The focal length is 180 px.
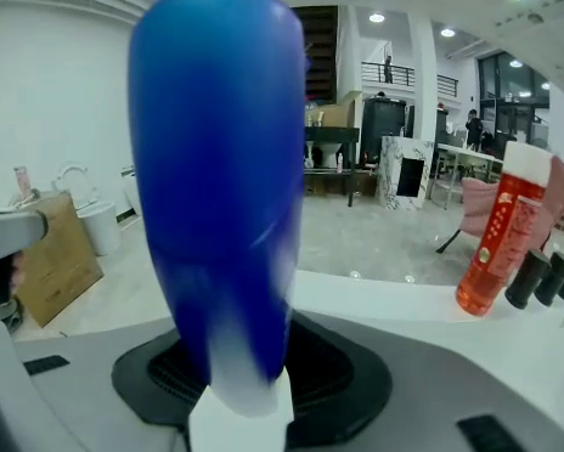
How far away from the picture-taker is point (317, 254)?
131.0 centimetres

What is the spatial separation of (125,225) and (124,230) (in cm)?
13.3

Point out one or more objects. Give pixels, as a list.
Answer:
- blue bottle (215, 178)

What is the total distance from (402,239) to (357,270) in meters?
0.67

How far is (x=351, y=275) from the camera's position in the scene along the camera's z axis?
3.673ft

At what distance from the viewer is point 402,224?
5.805ft

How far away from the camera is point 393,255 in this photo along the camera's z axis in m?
1.31

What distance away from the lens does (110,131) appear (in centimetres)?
137.9

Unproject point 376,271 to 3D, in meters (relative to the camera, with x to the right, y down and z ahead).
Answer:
(0.619, 0.297, 1.153)

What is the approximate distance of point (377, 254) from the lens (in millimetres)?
1320

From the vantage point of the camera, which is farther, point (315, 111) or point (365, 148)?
point (365, 148)

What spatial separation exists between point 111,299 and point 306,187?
2505 millimetres

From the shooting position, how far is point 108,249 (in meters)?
1.15

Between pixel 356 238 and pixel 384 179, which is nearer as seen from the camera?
pixel 356 238

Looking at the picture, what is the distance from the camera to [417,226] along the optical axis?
1.73m

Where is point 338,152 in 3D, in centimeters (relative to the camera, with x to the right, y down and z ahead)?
(85.0, -106.3, 256.8)

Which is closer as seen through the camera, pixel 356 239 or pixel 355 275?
pixel 355 275

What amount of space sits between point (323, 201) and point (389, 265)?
4.178 feet
